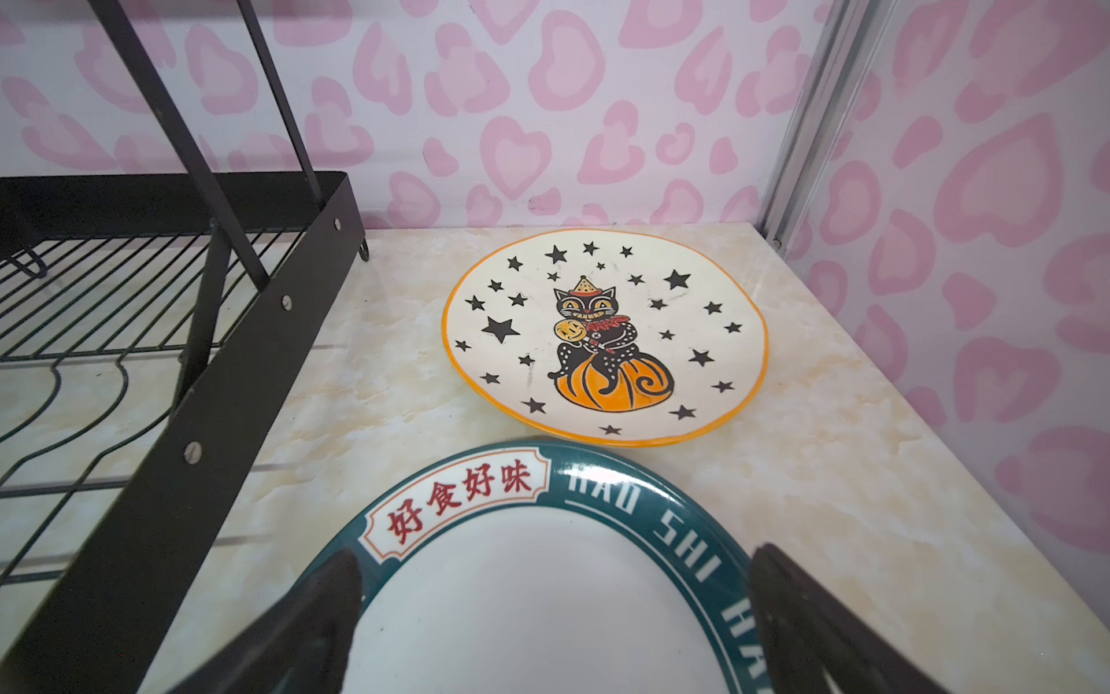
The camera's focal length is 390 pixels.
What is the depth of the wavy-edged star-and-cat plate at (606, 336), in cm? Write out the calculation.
Real size ≈ 21.1 cm
Edges: (444, 313), (766, 360)
Apparent size = √((766 - 444)² + (360 - 313)²) = 325 px
Distance from the camera = focal length · real size / apparent size = 390 · 21.1 / 325 = 25.3 cm
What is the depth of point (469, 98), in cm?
37.0
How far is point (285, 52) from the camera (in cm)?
34.3
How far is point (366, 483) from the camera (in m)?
0.201
